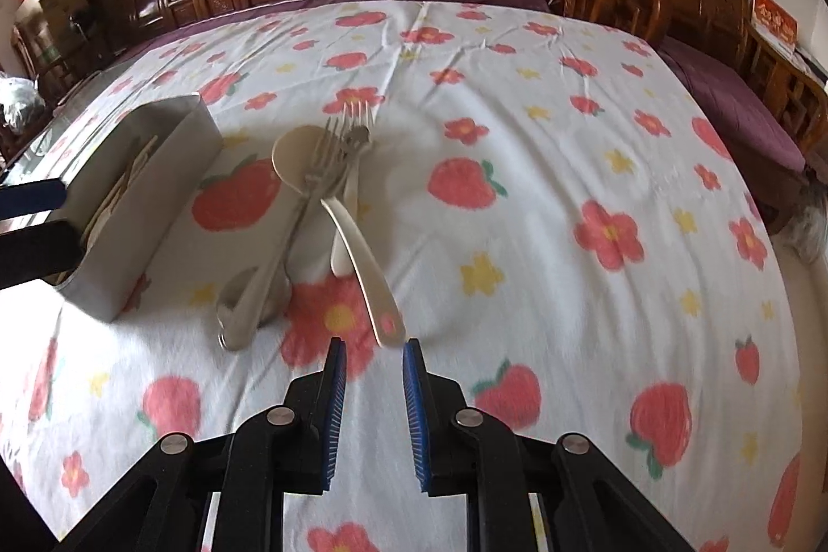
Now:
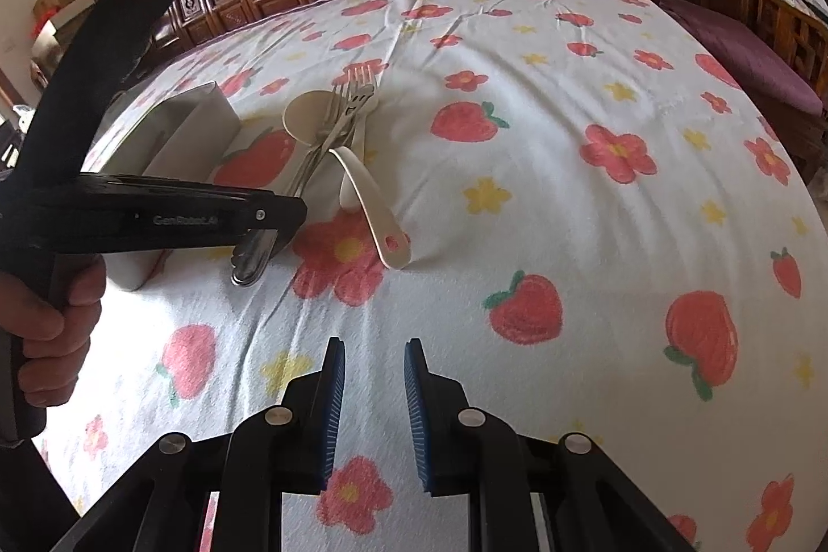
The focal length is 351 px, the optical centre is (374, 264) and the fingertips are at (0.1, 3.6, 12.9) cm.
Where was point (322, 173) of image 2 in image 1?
[312, 225]
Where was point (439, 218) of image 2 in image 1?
[433, 296]
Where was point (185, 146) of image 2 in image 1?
[165, 167]
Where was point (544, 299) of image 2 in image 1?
[526, 389]
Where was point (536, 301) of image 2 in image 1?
[519, 391]
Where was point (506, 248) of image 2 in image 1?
[495, 334]
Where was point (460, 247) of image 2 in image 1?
[452, 329]
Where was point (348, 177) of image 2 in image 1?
[341, 238]
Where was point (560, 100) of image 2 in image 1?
[559, 167]
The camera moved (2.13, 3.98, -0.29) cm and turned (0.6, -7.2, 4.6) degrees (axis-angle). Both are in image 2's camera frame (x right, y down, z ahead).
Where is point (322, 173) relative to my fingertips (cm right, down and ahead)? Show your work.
In image 1: (312, 225)
Lens distortion: small
Corrected for the turn = (312, 225) rotated by (-0.6, 7.2, -4.6) degrees = (354, 233)
Disparity in y = 233 - 173 = 60 px
Pixels from centre = 233 - 264 = -31 px
Depth = (focal length * move down - pixels from centre * move ahead) / disparity = (351 * 3.98 - (-31) * (-0.29)) / 60 = (1396.98 - 8.99) / 60 = 1387.99 / 60 = 23.1 cm
Right of the camera: about -3.5 cm
Down from the camera: about -6.2 cm
From the fingertips = (right, down, depth) - fingertips = (-3.5, -6.2, 23.1) - (0.1, 3.6, 12.9) = (-3.6, -9.8, 10.2) cm
Between the fingers? no
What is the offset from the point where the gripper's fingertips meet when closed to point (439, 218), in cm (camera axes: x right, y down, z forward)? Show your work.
In image 1: (433, 296)
Lens distortion: small
Corrected for the turn = (433, 296) rotated by (-0.6, 7.2, -4.6) degrees = (482, 294)
Disparity in y = 294 - 218 = 76 px
Pixels from centre = 294 - 264 = 30 px
Depth = (focal length * move down - pixels from centre * move ahead) / disparity = (351 * 3.98 - 30 * (-0.29)) / 76 = (1396.98 - (-8.7)) / 76 = 1405.68 / 76 = 18.5 cm
Right of the camera = (x - centre x) * depth / focal length = (439 - 374) * 18.5 / 351 = 3.4 cm
Down from the camera = (y - centre y) * depth / focal length = (218 - 264) * 18.5 / 351 = -2.4 cm
From the fingertips = (right, down, depth) - fingertips = (3.4, -2.4, 18.5) - (0.1, 3.6, 12.9) = (3.3, -6.0, 5.6) cm
Between the fingers? no
